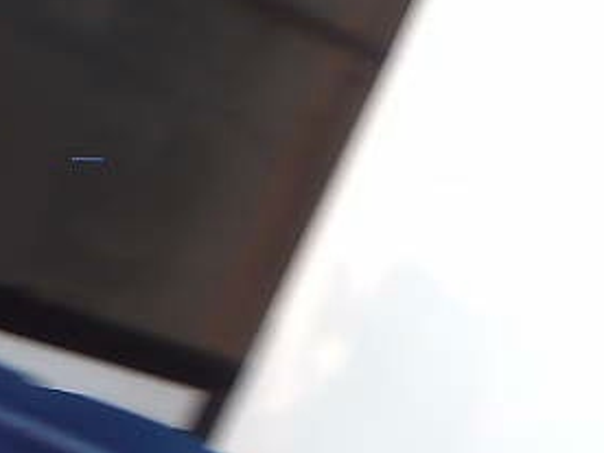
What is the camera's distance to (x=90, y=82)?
293.5cm

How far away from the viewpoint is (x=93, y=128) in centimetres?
296.7

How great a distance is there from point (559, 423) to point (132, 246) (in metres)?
2.768

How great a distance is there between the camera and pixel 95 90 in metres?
2.942

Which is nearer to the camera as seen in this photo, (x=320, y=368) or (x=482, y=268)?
(x=482, y=268)

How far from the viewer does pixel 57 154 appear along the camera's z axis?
2975 mm

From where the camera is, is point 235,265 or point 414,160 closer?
point 414,160

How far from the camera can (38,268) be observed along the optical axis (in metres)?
3.052

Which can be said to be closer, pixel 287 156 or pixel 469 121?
pixel 469 121

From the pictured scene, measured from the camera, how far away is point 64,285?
307.4 cm

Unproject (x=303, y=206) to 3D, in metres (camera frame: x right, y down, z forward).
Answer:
(0.004, -0.061, 3.119)

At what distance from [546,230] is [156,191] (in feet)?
8.751

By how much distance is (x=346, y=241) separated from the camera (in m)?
0.662

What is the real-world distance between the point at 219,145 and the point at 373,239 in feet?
8.016

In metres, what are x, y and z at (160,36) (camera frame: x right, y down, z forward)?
(-0.400, -0.545, 2.926)

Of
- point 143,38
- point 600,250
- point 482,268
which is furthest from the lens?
point 143,38

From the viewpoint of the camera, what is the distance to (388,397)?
0.515 m

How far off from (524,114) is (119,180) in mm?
2608

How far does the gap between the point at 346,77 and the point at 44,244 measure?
1.021 metres

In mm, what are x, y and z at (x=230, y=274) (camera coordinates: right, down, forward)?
(-219, 150, 3134)

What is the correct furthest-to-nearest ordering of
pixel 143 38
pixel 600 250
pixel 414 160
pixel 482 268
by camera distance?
1. pixel 143 38
2. pixel 414 160
3. pixel 482 268
4. pixel 600 250

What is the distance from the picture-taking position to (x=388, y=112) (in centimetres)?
67.3

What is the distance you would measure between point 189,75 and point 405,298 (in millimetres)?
2502
